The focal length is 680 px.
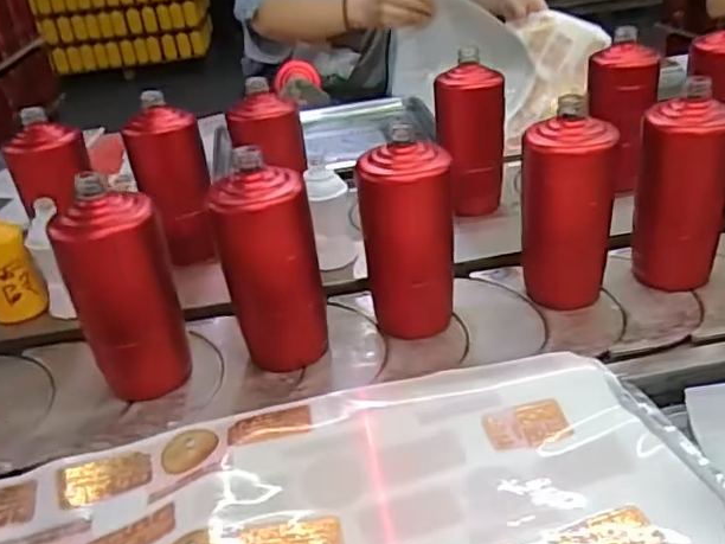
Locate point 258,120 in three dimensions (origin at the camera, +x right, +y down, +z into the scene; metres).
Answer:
(-0.117, -0.172, 0.774)

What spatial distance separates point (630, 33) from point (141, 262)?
0.622m

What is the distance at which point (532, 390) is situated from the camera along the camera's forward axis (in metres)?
0.496

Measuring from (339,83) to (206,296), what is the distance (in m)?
0.821

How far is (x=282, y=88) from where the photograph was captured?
115.2 cm

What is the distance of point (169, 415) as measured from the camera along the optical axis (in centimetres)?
57.7

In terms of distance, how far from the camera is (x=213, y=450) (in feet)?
1.560

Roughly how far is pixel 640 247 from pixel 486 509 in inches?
14.25

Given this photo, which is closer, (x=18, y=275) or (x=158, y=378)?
(x=158, y=378)

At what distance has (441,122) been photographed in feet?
2.691

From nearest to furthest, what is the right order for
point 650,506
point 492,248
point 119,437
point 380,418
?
1. point 650,506
2. point 380,418
3. point 119,437
4. point 492,248

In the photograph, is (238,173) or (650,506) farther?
(238,173)

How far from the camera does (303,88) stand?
3.719ft

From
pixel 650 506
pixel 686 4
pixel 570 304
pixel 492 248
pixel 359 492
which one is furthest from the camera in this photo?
pixel 686 4

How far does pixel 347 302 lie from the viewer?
0.708 meters

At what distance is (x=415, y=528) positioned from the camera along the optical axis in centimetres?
41.3

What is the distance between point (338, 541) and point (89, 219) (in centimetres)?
30.5

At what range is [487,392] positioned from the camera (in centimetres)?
49.8

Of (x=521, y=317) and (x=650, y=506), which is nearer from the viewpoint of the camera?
(x=650, y=506)

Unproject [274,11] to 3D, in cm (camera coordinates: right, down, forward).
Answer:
(-15.5, -46.0, 120.4)

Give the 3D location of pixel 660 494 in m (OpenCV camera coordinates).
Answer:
(0.179, 0.134, 0.402)

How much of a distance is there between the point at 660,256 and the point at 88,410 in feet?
1.801

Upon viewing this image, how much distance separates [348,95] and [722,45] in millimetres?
818
